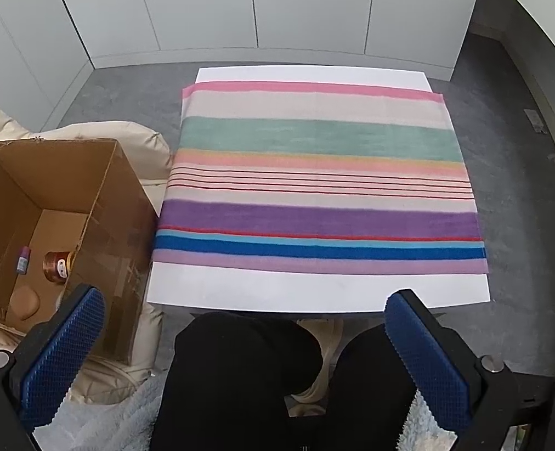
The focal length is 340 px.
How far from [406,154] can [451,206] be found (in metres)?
0.13

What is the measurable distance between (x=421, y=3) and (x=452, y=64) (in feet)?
1.15

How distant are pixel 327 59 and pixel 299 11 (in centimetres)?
26.7

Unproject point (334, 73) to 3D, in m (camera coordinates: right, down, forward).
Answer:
(0.135, -0.336, 0.699)

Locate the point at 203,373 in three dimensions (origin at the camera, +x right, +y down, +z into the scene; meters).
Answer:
(-0.079, 0.168, 0.349)

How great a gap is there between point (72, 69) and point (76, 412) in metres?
1.48

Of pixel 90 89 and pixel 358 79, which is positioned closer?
pixel 358 79

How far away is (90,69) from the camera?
1434 millimetres

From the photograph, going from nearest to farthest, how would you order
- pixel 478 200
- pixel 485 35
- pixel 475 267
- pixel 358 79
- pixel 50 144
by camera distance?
pixel 50 144
pixel 475 267
pixel 358 79
pixel 478 200
pixel 485 35

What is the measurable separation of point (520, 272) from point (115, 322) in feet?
3.89

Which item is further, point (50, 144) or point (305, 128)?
point (305, 128)

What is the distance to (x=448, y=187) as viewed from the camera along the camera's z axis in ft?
1.84

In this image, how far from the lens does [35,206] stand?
1.882ft

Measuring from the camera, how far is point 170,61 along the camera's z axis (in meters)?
1.42

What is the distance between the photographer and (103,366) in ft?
1.44

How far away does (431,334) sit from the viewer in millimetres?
88

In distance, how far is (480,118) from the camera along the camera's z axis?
1239mm

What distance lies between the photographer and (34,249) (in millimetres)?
551

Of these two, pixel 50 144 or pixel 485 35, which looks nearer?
pixel 50 144

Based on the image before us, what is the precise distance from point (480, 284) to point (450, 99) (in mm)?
1123

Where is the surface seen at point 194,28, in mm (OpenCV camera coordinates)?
(-345, -848, 1250)

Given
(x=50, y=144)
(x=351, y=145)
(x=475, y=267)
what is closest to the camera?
(x=50, y=144)

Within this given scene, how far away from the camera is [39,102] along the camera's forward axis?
1.13m
